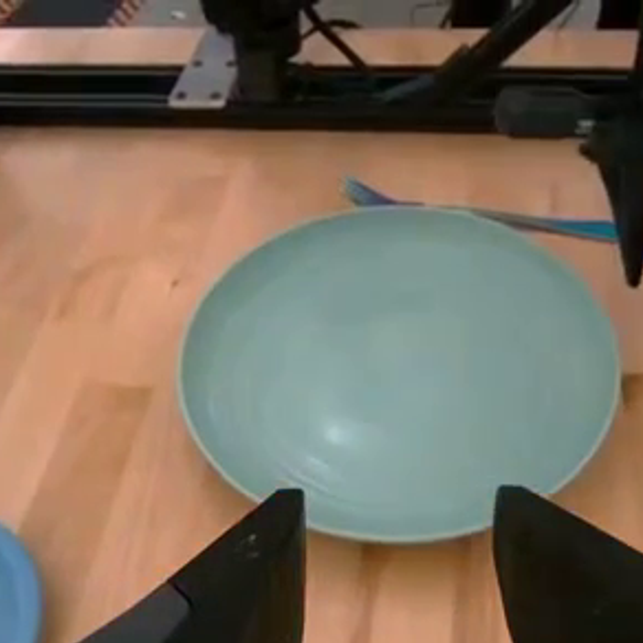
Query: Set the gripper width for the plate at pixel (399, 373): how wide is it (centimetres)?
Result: 24.2
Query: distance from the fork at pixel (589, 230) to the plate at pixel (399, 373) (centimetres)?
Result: 18.6
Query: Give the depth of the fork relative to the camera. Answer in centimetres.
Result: 49.9
